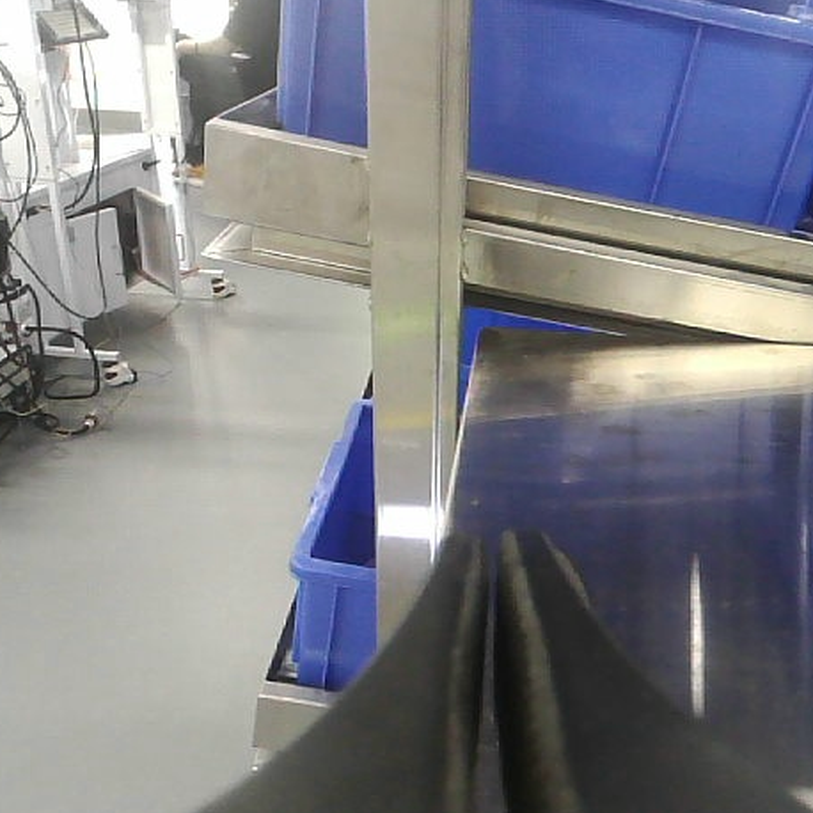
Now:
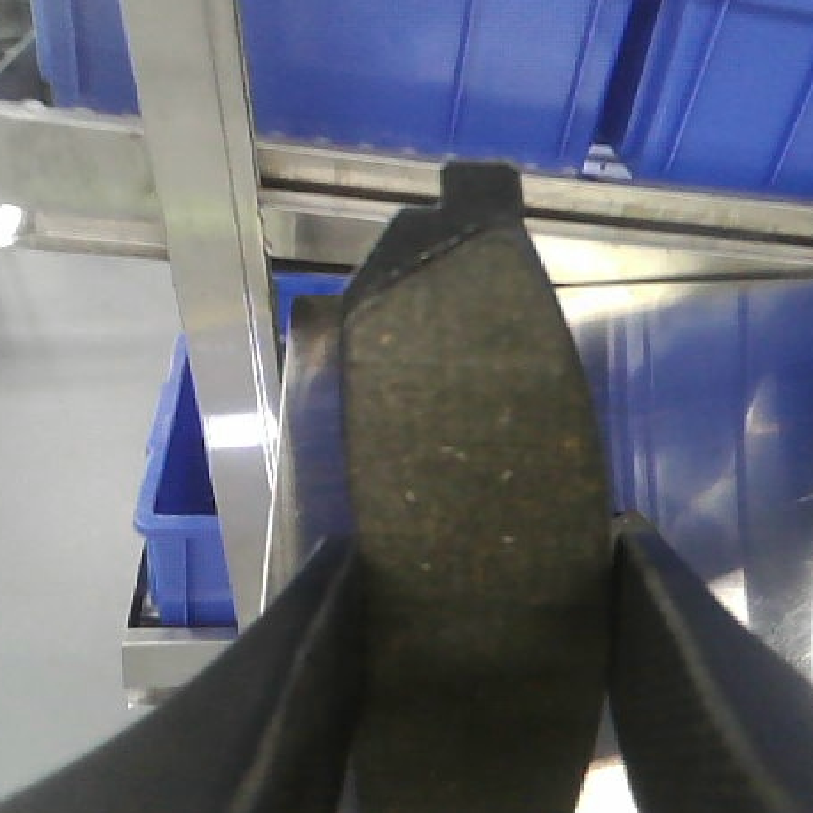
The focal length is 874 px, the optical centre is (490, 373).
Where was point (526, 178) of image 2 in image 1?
[731, 228]
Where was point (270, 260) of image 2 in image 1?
[465, 286]
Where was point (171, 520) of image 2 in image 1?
[327, 566]
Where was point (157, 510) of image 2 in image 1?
[314, 554]
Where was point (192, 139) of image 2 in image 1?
[410, 155]
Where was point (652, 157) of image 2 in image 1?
out of view
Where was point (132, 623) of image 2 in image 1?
[269, 678]
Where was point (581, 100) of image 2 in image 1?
[793, 166]
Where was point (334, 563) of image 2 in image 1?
on the gripper
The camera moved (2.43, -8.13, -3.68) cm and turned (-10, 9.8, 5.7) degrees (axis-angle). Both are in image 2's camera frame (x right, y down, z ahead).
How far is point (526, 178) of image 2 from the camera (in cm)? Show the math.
Match in image 1: (731, 228)
Lens distortion: small
Without the rotation = (731, 228) rotated by (10, -9.8, -5.7) degrees = (560, 55)
Shift in y = 55 - 178 = -123 px
Pixels from centre = 55 - 373 = -318 px
Depth = (focal length * move down - pixels from centre * move ahead) / shift = (874 * (-8.13) - (-318) * (-3.68)) / (-123) = (-7105.62 - 1170.24) / (-123) = -8275.86 / (-123) = 67.3 cm
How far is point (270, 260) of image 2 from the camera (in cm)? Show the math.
Match in image 1: (465, 286)
Lens distortion: small
Without the rotation = (465, 286) rotated by (10, -9.8, -5.7) degrees = (293, 135)
Shift in y = 135 - 260 = -125 px
Pixels from centre = 135 - 373 = -238 px
Depth = (focal length * move down - pixels from centre * move ahead) / shift = (874 * (-8.13) - (-238) * (-3.68)) / (-125) = (-7105.62 - 875.84) / (-125) = -7981.46 / (-125) = 63.9 cm
